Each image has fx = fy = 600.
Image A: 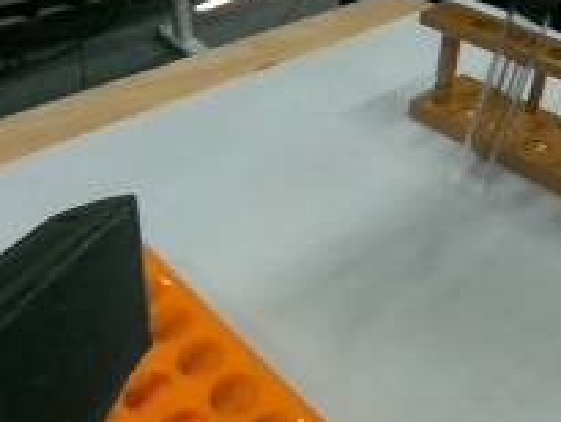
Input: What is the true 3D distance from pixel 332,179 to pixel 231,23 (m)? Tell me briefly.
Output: Estimated: 1.856 m.
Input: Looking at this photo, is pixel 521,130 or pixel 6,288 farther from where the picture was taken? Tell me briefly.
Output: Farther: pixel 521,130
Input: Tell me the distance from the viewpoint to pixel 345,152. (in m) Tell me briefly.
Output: Somewhere near 0.425 m.
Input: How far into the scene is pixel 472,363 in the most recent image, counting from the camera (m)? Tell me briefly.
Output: I'd say 0.284 m.
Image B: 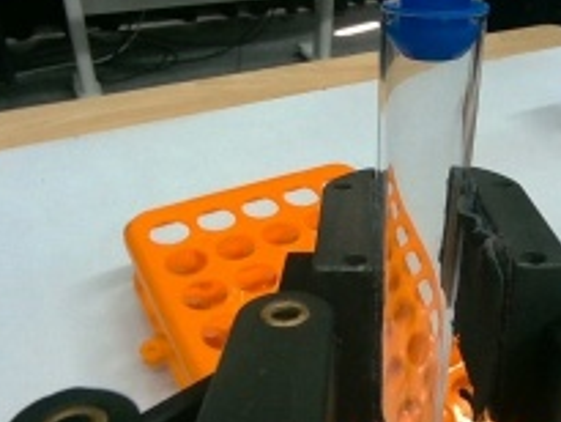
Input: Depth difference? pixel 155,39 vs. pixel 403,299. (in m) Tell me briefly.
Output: By about 2.082 m.
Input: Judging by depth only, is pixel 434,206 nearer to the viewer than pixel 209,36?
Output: Yes.
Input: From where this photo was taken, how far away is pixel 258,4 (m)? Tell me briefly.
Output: Close to 2.339 m.
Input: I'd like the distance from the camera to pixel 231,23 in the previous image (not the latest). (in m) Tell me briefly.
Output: Estimated at 2.131 m.
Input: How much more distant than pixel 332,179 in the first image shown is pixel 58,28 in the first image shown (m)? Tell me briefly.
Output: Around 1.700 m deeper.
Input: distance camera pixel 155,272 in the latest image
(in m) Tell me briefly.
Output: 0.258 m from the camera.
